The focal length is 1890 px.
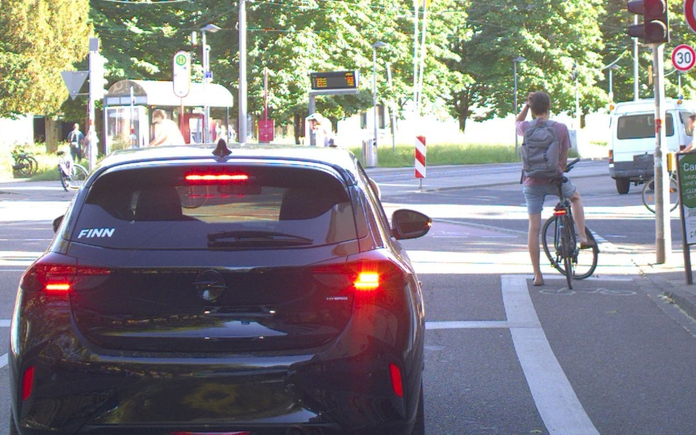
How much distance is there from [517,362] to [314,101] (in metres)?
64.3

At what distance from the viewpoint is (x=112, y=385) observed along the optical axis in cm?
730

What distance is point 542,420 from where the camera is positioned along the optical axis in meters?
9.94

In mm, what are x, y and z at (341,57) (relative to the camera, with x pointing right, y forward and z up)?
(-255, 78353, 6617)

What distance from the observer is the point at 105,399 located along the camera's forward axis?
24.2ft

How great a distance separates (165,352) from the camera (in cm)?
729

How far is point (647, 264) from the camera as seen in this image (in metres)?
21.7

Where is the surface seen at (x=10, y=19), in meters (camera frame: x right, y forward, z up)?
(-11.48, 63.98, 6.69)

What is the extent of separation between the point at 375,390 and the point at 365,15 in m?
71.1

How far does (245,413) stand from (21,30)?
58.1 meters

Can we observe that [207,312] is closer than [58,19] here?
Yes

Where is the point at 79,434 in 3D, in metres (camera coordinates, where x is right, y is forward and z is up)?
(-1.03, 7.26, -0.83)

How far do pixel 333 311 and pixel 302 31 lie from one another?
7005cm

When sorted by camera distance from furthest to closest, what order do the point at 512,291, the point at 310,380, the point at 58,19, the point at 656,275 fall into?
1. the point at 58,19
2. the point at 656,275
3. the point at 512,291
4. the point at 310,380

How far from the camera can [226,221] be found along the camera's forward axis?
7675mm

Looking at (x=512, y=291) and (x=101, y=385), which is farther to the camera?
(x=512, y=291)

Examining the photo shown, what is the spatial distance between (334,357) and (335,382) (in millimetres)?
121

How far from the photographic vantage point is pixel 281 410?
721 cm

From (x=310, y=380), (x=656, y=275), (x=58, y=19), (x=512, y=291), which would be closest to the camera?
(x=310, y=380)

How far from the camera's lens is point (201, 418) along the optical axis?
7.18m

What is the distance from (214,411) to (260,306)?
43 centimetres

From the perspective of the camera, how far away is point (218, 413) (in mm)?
7253

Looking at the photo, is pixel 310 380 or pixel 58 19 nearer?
pixel 310 380
